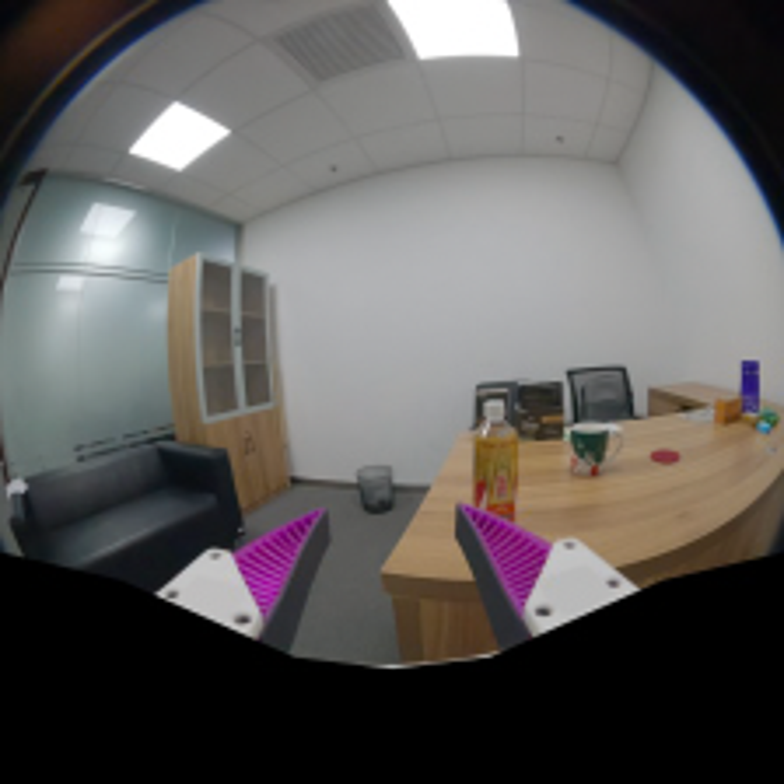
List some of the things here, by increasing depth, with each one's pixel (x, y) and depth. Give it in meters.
- plastic drink bottle: [495, 453]; 0.400 m
- green and white mug: [589, 453]; 0.502 m
- black office chair: [596, 393]; 1.419 m
- wooden cabinet: [222, 372]; 1.798 m
- mesh trash can: [376, 484]; 1.959 m

